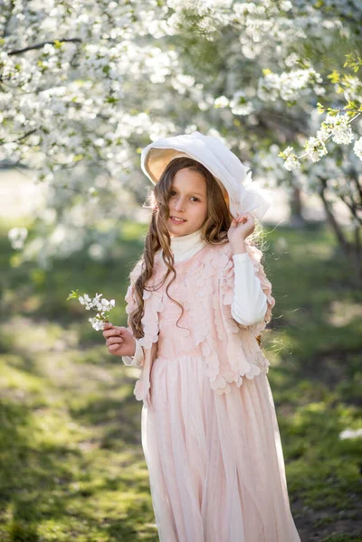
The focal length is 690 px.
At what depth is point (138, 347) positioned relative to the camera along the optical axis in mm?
2746

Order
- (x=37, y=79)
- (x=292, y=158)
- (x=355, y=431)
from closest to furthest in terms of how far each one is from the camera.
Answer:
(x=292, y=158) → (x=37, y=79) → (x=355, y=431)

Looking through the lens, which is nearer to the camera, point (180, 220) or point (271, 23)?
point (180, 220)

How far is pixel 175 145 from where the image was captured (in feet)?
8.69

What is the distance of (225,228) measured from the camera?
2789 millimetres

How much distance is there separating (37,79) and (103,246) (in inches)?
281

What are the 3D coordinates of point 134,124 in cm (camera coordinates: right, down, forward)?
(-27, -86, 400)

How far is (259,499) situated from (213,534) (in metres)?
0.22

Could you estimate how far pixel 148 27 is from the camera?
3781 mm

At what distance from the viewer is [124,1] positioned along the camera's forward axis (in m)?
3.63

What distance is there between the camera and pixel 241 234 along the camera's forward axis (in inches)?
103

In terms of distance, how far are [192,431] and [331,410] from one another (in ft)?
11.3

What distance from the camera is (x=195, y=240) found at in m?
2.77

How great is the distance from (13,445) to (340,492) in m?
2.49

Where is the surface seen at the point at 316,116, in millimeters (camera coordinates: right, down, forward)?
(943, -1081, 4785)

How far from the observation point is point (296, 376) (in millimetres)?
6902

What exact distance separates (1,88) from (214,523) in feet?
7.40

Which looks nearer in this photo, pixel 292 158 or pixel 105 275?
pixel 292 158

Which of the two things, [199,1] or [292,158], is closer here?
[292,158]

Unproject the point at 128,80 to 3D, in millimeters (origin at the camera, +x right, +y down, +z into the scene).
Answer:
(-386, -1390, 5012)

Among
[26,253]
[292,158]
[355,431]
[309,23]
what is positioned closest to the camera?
[292,158]

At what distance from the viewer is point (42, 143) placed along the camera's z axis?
3637 mm

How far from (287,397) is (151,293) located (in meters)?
3.81
